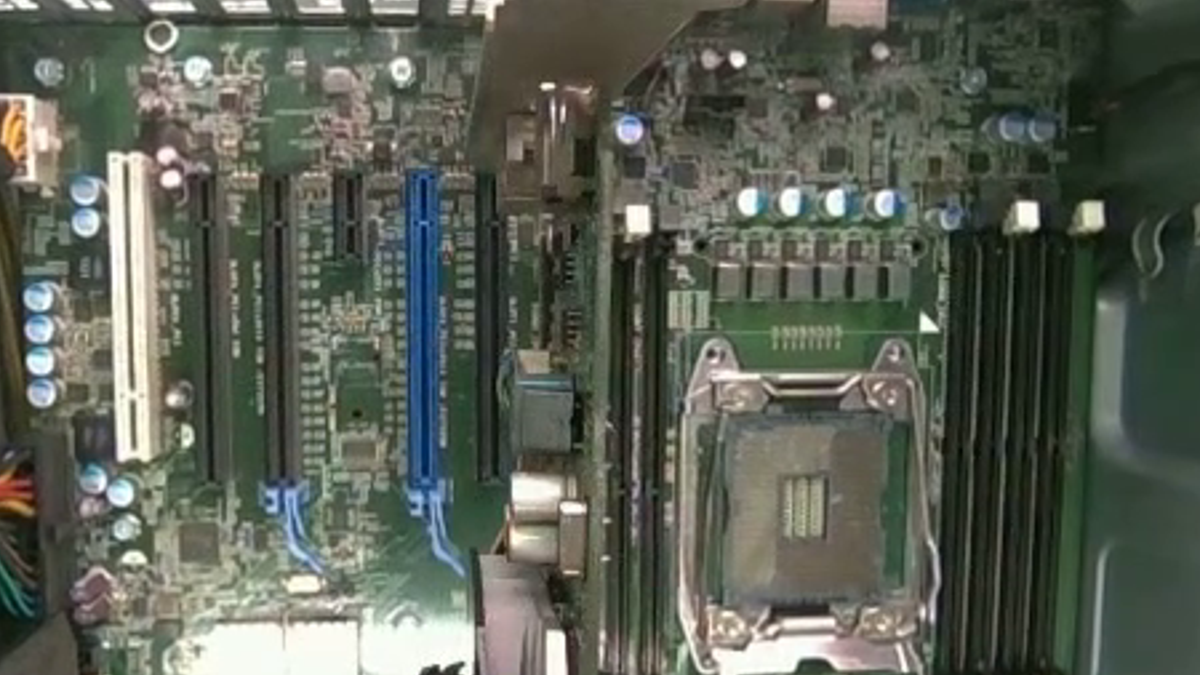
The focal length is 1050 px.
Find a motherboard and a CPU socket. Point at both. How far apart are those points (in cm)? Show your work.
Motherboard: pixel (310, 334), depth ≈ 30.9 cm
CPU socket: pixel (804, 513), depth ≈ 32.1 cm
Offset across the image ≈ 15.9 cm
Depth offset = 32.1 - 30.9 = 1.2 cm
Straight-line distance = √(offset across the image² + depth offset²) = √(15.9² + 1.2²) = 15.9 cm
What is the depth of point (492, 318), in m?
0.308
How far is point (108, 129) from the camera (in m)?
0.302
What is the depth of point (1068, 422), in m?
0.324
